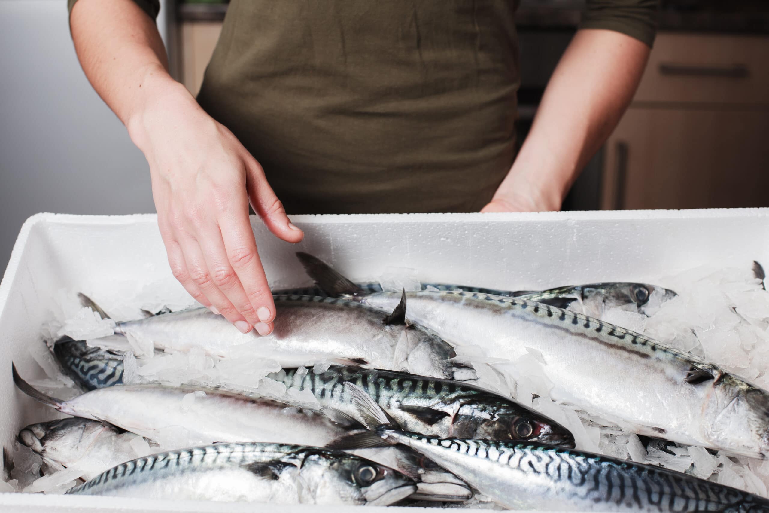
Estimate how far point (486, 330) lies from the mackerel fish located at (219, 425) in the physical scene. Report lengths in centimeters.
Around 22.3 cm.

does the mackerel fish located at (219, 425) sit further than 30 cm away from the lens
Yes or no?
yes

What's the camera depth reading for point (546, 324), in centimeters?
Roughly 59.3 cm.

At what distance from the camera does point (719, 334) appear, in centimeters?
It's about 58.9 cm away.

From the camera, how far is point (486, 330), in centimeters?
I'd estimate 60.5 cm.

